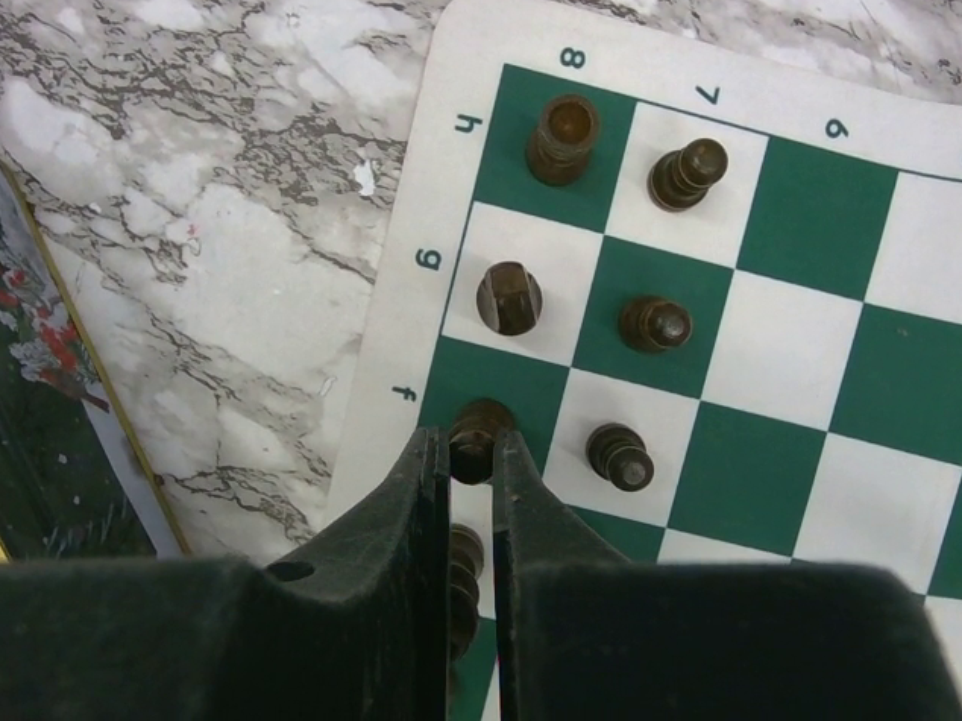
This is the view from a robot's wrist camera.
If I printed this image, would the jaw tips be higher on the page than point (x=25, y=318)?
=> no
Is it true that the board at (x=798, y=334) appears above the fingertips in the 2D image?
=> yes
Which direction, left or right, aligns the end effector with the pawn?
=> right
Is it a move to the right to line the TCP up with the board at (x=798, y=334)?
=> yes
